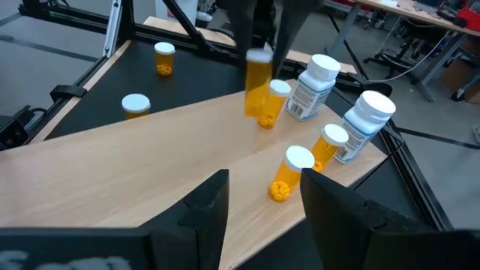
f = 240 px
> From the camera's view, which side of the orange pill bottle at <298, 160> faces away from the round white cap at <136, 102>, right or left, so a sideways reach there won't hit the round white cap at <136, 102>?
right
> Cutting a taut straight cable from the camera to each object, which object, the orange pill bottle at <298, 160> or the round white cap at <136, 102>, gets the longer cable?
the round white cap
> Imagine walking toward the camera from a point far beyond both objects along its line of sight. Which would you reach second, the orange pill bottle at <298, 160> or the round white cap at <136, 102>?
the orange pill bottle
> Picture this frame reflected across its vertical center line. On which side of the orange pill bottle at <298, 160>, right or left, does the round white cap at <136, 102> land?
right
